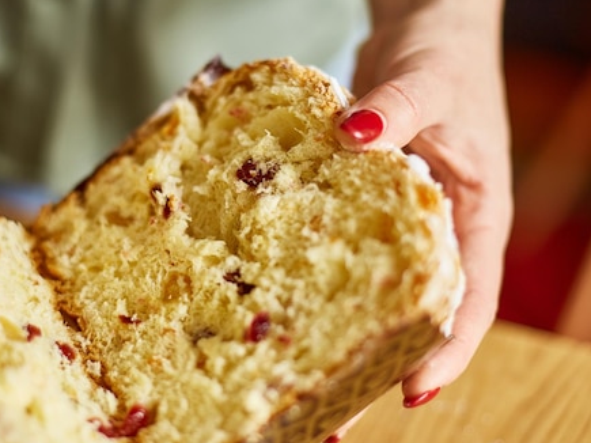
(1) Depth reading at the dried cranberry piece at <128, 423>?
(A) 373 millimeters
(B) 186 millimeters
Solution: A
